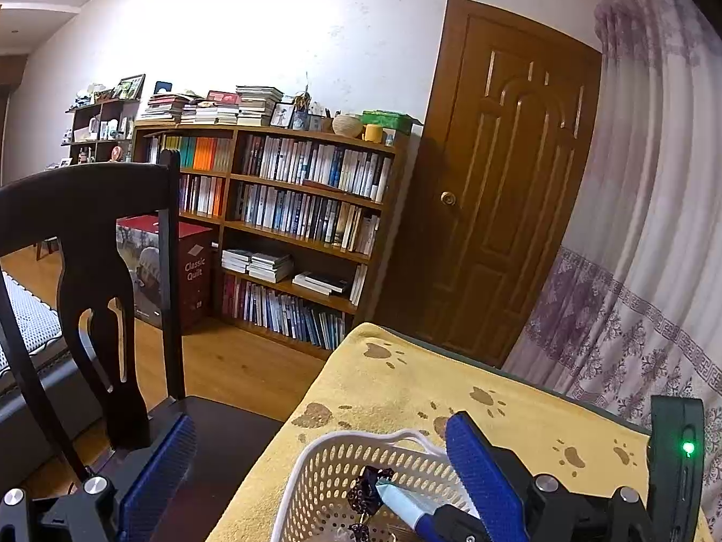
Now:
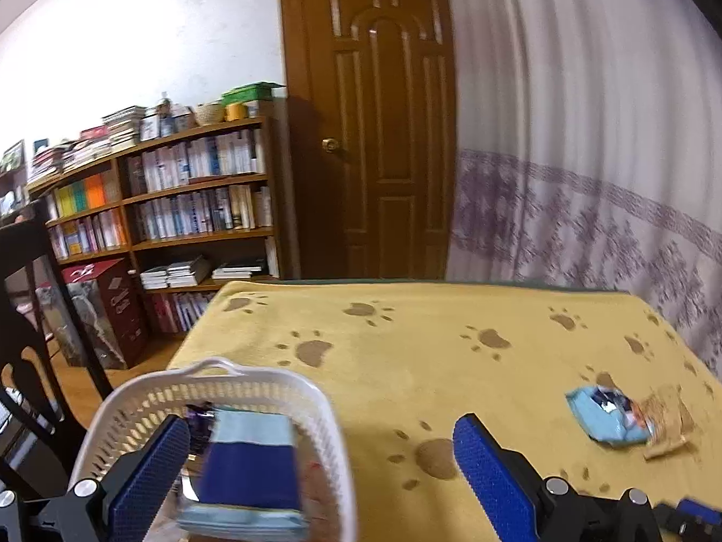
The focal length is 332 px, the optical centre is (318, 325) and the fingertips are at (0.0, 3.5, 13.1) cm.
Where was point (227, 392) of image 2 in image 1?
[411, 464]
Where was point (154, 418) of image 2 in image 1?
[337, 474]
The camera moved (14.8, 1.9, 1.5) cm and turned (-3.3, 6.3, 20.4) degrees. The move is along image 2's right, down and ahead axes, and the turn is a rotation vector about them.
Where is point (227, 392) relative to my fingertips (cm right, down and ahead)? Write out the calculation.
In image 1: (411, 464)
Lens distortion: too large to triangulate
Depth by eye: about 23.7 cm
Right of the camera: about -6.8 cm
Down from the camera: about 5.0 cm
From the fingertips = (right, down, depth) - fingertips = (-6.8, 5.0, 23.7) - (0.0, 3.5, 13.1) = (-6.8, 1.5, 10.6) cm
Between the fingers? no
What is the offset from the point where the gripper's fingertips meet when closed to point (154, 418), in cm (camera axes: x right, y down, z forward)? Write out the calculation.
In image 1: (337, 474)
Lens distortion: too large to triangulate
Depth by eye: about 22.8 cm
Right of the camera: about -12.7 cm
Down from the camera: about 7.3 cm
From the fingertips = (right, down, depth) - fingertips = (-12.7, 7.3, 22.8) - (0.0, 3.5, 13.1) = (-12.7, 3.8, 9.7) cm
Between the fingers? no
